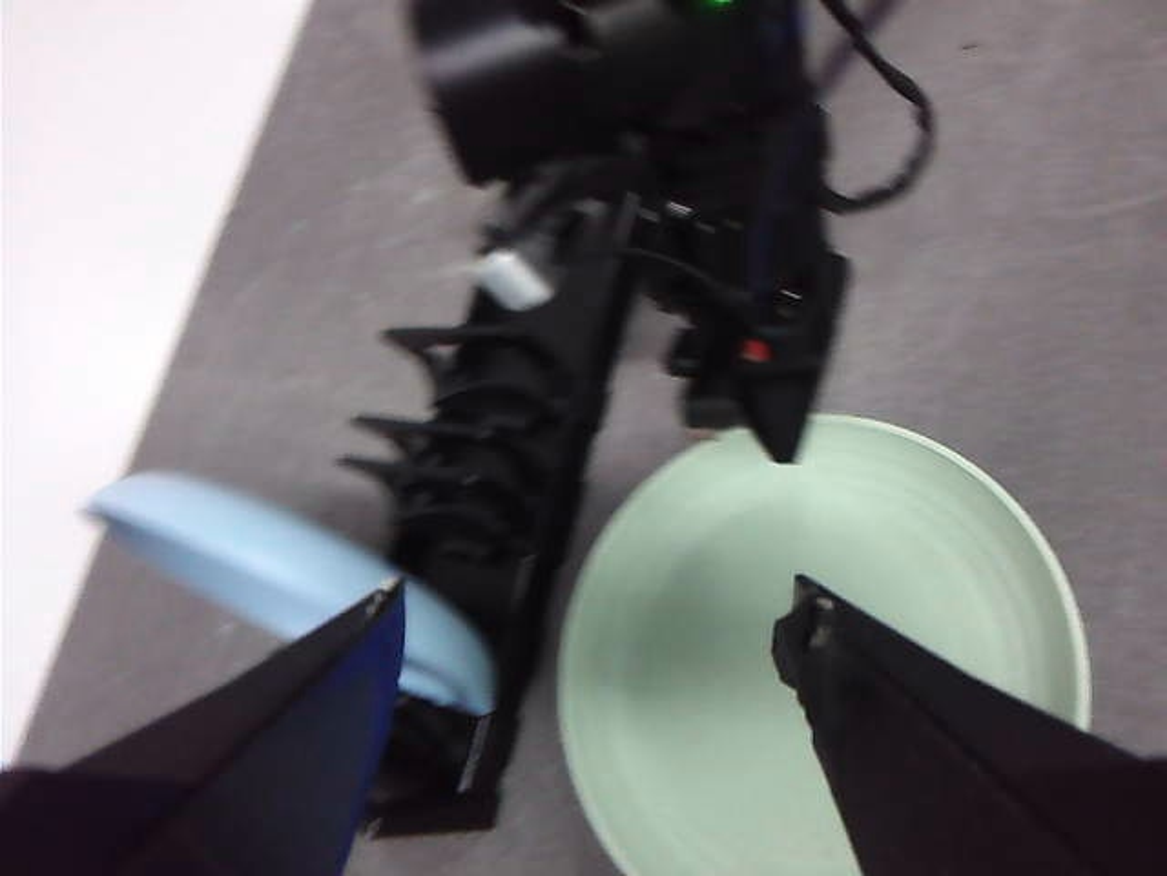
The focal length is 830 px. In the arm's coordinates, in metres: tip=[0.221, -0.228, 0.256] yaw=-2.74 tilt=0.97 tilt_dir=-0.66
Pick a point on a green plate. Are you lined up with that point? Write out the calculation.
Green plate: pixel (686, 738)
Where the gripper would land, going straight down: (1003, 755)
Error right in the image ≈ -0.133 m
Error up in the image ≈ 0.014 m
Image right, in the arm's axes = (cos(yaw), sin(yaw)) = (cos(-2.74), sin(-2.74)) = (-0.920, -0.391)
Image up, in the arm's axes = (-sin(yaw), cos(yaw)) = (0.391, -0.920)
Move = error right × image right + error up × image up = -0.133 × (-0.920, -0.391) + 0.014 × (0.391, -0.920) = (0.128, 0.039) m
Target = tip + move = (0.221, -0.228) + (0.128, 0.039) = (0.349, -0.189) m
Distance to move = √(0.128² + 0.039²) = 0.134 m
Lined up (within 0.02 m)? 0.134 ≥ 0.02, so no
